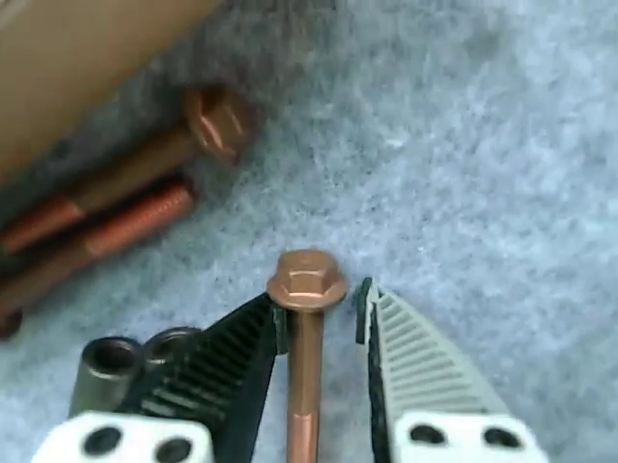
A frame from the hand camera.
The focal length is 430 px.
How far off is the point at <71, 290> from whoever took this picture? The point at <71, 290> sits about 12.4 centimeters away.
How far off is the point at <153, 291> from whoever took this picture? The point at <153, 291> sits about 12.3 centimeters away.
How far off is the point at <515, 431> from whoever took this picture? The point at <515, 431> sits about 7.0 centimeters away.
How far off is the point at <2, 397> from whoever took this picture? The point at <2, 397> sits about 13.6 centimeters away.
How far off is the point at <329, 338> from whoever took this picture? The point at <329, 338> sits about 12.5 centimeters away.
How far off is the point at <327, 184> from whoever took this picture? The point at <327, 184> sits about 11.1 centimeters away.
